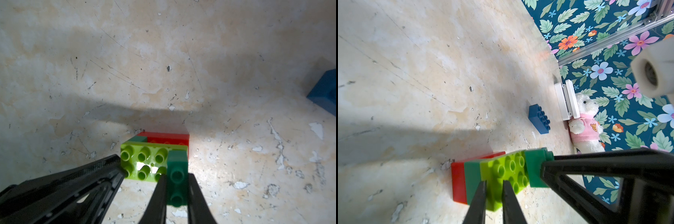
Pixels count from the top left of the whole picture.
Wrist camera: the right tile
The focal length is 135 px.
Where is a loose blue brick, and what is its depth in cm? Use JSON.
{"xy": [538, 119], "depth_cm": 25.5}
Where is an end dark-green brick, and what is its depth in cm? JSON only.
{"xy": [534, 169], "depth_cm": 11.7}
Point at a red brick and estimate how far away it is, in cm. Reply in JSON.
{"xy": [459, 182], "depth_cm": 10.8}
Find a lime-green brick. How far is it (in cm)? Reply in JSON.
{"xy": [510, 169], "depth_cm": 9.7}
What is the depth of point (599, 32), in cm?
62.8
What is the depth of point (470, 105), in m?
0.151
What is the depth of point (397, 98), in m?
0.098
